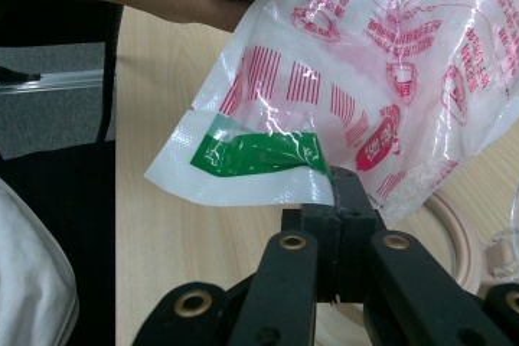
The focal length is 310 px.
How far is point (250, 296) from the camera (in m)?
0.058
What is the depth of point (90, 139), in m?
1.003
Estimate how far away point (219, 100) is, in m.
0.114
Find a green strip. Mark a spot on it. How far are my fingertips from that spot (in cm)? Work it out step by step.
Where the fingertips would meet: at (324, 191), depth ≈ 11.2 cm
Green strip: at (264, 153), depth ≈ 10.6 cm
Forward = object depth - fingertip depth = 10.6 - 11.2 = -0.6 cm
Right of the fingertips ≈ -2.1 cm
Down from the fingertips ≈ -1.3 cm
Total distance = sqrt(forward^2 + right^2 + down^2) = sqrt((-0.6)^2 + (-2.1)^2 + (-1.3)^2) = 2.5 cm
